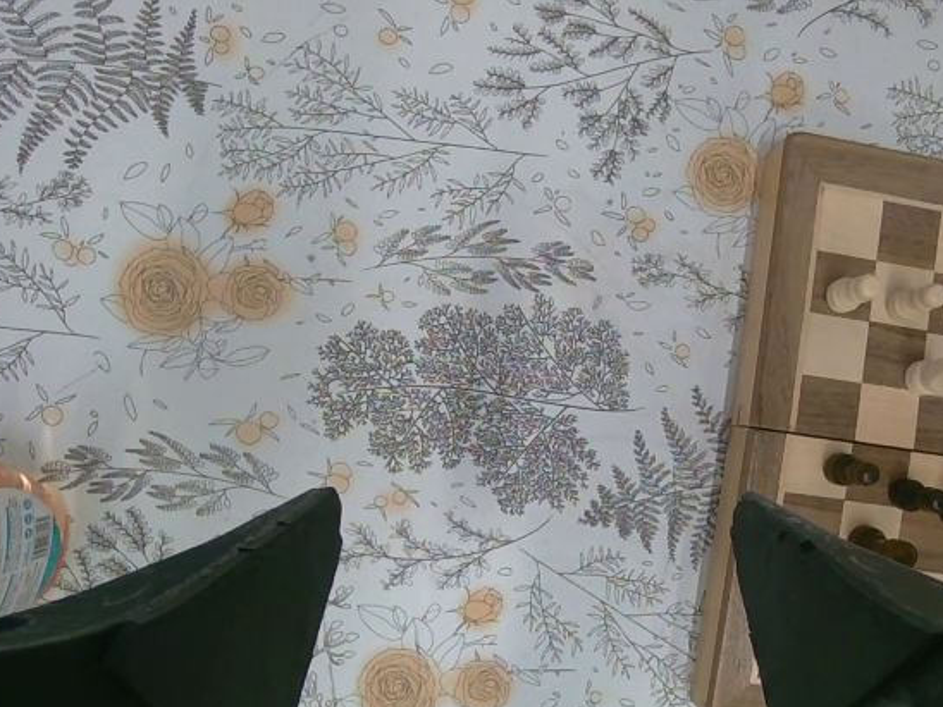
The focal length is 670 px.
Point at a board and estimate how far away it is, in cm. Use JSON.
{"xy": [819, 386], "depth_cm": 31.9}
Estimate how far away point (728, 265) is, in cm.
34.1
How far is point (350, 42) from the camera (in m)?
0.321
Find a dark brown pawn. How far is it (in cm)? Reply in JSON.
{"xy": [845, 470], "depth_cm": 31.2}
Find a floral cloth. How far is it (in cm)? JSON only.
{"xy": [406, 255], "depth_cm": 32.5}
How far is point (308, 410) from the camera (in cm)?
32.0
